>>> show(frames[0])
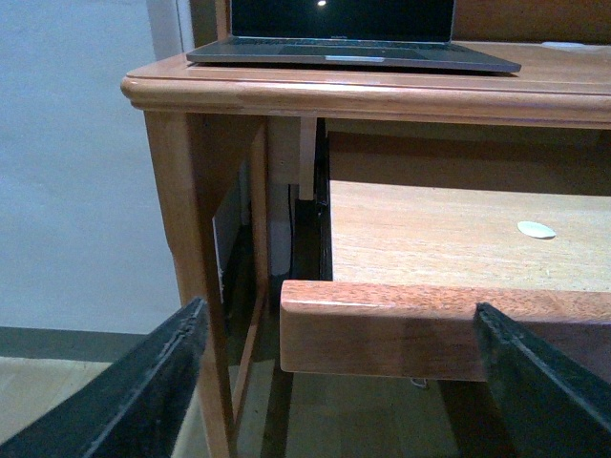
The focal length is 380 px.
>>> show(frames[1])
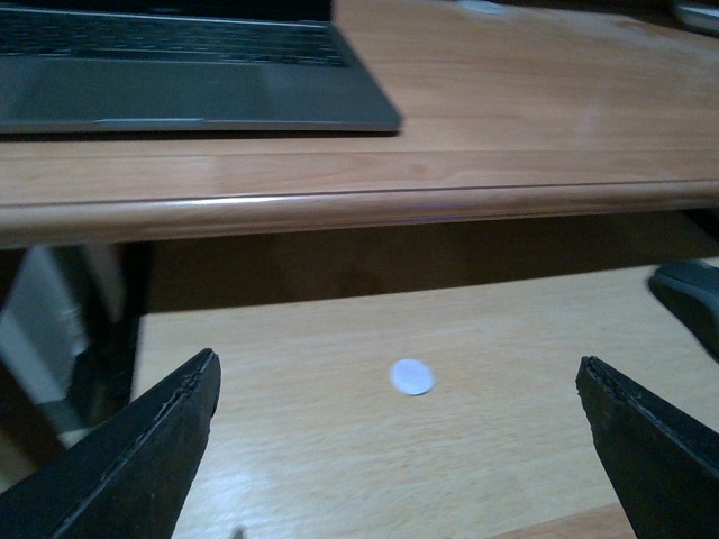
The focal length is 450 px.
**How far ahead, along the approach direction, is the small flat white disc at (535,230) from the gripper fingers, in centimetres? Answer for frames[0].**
15.9 cm along the approach axis.

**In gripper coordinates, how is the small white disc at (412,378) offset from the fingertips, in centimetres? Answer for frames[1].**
2.3 cm to the right, 11.6 cm down and 12.2 cm forward from the fingertips.

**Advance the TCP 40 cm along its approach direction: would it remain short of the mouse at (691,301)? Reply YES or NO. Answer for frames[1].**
NO

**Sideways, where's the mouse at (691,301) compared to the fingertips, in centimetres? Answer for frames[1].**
23.6 cm to the right or so.

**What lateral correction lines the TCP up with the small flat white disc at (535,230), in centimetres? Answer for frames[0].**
Something like 15.7 cm to the right.

